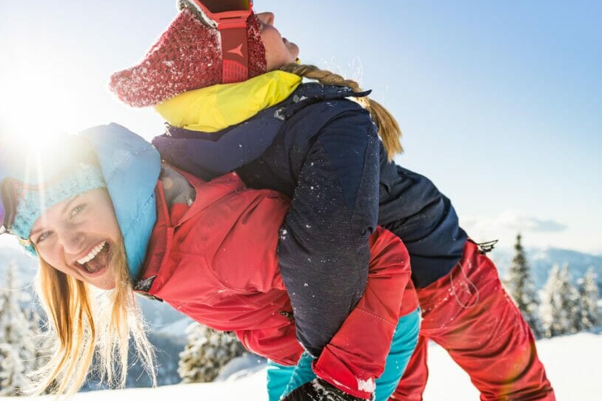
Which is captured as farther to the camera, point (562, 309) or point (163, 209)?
point (562, 309)

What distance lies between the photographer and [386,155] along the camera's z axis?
1934 millimetres

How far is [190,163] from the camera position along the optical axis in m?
1.71

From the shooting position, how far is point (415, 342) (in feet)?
6.64

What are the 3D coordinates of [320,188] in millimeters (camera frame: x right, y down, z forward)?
(69, -43, 1401)

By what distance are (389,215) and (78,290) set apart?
62.9 inches

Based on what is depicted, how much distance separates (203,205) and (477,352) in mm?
2032

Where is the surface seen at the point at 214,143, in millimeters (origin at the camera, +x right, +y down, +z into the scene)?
(-358, -236, 1612)

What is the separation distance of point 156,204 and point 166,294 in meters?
0.35

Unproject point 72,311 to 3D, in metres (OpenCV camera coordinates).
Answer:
(-1.17, 0.57, 1.92)

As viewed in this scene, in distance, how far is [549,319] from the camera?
3092cm

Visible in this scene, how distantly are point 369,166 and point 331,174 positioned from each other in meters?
0.18

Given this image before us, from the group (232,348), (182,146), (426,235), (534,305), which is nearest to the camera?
(182,146)

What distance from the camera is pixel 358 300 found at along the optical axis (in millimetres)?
1462

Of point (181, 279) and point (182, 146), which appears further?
point (182, 146)

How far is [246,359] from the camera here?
15.0 meters

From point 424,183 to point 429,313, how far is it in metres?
0.79

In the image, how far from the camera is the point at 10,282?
914 inches

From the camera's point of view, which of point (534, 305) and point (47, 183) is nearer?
point (47, 183)

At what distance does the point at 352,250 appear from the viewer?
4.51 ft

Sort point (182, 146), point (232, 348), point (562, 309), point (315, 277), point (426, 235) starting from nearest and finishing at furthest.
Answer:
point (315, 277) → point (182, 146) → point (426, 235) → point (232, 348) → point (562, 309)

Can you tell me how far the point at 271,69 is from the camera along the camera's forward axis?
1916 mm

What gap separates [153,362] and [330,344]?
131 cm
